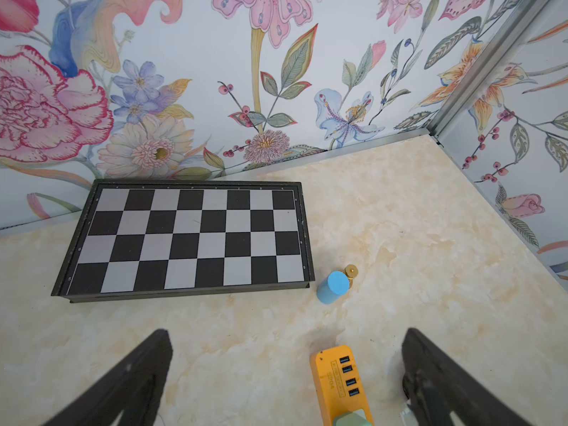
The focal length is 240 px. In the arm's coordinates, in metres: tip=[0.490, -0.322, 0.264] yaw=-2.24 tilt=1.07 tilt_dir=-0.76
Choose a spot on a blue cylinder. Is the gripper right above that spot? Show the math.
Blue cylinder: pixel (334, 286)
Going straight down, the gripper lands at: (257, 367)
Offset right in the picture ≈ 0.091 m
Offset up in the picture ≈ 0.081 m
Picture right, in the arm's axes = (cos(yaw), sin(yaw)) = (cos(-2.24), sin(-2.24)) = (-0.620, -0.784)
Picture up, in the arm's axes = (-sin(yaw), cos(yaw)) = (0.784, -0.620)
Move = offset right × picture right + offset up × picture up = 0.091 × (-0.620, -0.784) + 0.081 × (0.784, -0.620) = (0.007, -0.122) m
New position = tip + move = (0.490, -0.322) + (0.007, -0.122) = (0.497, -0.444) m
Distance to move = √(0.007² + (-0.122)²) = 0.122 m
Lined up (within 0.02 m)? 0.122 ≥ 0.02, so no
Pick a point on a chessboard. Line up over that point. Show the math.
Chessboard: pixel (166, 237)
Going straight down, the gripper lands at: (257, 367)
Offset right in the picture ≈ -0.135 m
Offset up in the picture ≈ 0.140 m
Picture right, in the arm's axes = (cos(yaw), sin(yaw)) = (cos(-2.24), sin(-2.24)) = (-0.620, -0.784)
Picture up, in the arm's axes = (-sin(yaw), cos(yaw)) = (0.784, -0.620)
Move = offset right × picture right + offset up × picture up = -0.135 × (-0.620, -0.784) + 0.140 × (0.784, -0.620) = (0.193, 0.019) m
New position = tip + move = (0.490, -0.322) + (0.193, 0.019) = (0.683, -0.303) m
Distance to move = √(0.193² + 0.019²) = 0.194 m
Lined up before moving (within 0.02 m)? 0.194 ≥ 0.02, so no
